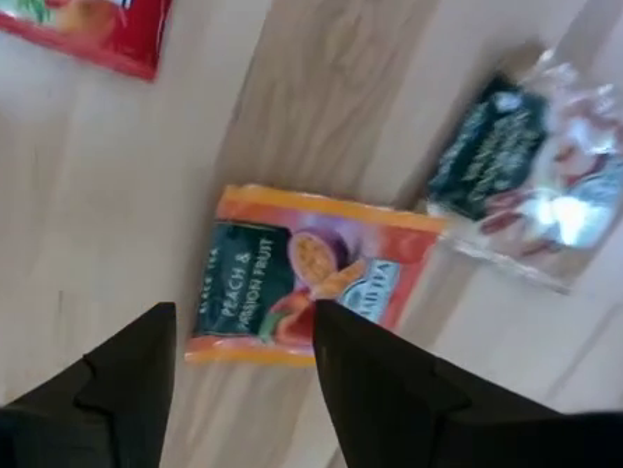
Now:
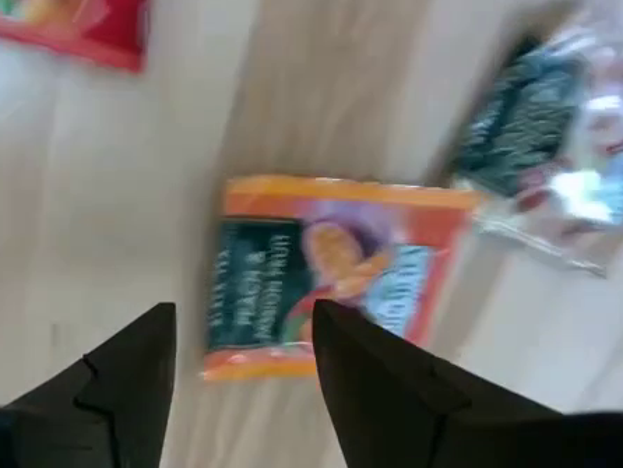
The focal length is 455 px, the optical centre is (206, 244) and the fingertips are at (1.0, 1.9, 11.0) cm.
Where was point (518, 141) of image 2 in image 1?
[486, 170]
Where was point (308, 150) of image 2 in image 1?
[296, 165]
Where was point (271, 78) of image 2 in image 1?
[269, 96]
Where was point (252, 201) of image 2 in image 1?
[243, 209]
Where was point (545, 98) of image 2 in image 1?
[511, 132]
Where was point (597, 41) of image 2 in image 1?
[559, 81]
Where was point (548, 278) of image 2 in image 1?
[510, 294]
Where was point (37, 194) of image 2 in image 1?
[52, 182]
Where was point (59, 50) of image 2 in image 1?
[81, 57]
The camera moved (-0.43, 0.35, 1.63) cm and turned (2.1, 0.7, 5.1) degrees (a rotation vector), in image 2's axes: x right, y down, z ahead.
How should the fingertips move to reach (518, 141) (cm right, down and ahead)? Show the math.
Same point in image 1: (486, 170)
Lens distortion: small
With the camera's turn undone = (486, 170) rotated by (-2.1, -0.7, -5.1) degrees = (470, 164)
Shift in x = 470 - 518 = -48 px
Pixels from centre = 470 - 206 = 264 px
Depth = (focal length · move right - pixels from centre · move ahead) / shift = (455 · (-0.43) - 264 · 1.63) / (-48) = (-195.65 - 430.32) / (-48) = -625.97 / (-48) = 13.0 cm
Right of the camera ≈ 9.1 cm
Down from the camera ≈ -3.0 cm
From the fingertips = (right, down, depth) - fingertips = (9.1, -3.0, 13.0) - (1.0, 1.9, 11.0) = (8.1, -4.9, 2.0) cm
Between the fingers? no
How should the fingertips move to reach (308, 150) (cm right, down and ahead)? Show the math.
Same point in image 1: (296, 165)
Lens distortion: small
With the camera's turn undone = (296, 165) rotated by (-2.1, -0.7, -5.1) degrees = (283, 175)
Shift in x = 283 - 308 = -25 px
Pixels from centre = 283 - 206 = 77 px
Depth = (focal length · move right - pixels from centre · move ahead) / shift = (455 · (-0.43) - 77 · 1.63) / (-25) = (-195.65 - 125.51) / (-25) = -321.16 / (-25) = 12.8 cm
Right of the camera = (x - centre x) · depth / focal length = (308 - 206) · 12.8 / 455 = 2.9 cm
Down from the camera = (y - centre y) · depth / focal length = (150 - 244) · 12.8 / 455 = -2.6 cm
From the fingertips = (right, down, depth) - fingertips = (2.9, -2.6, 12.8) - (1.0, 1.9, 11.0) = (1.9, -4.5, 1.8) cm
Between the fingers? no
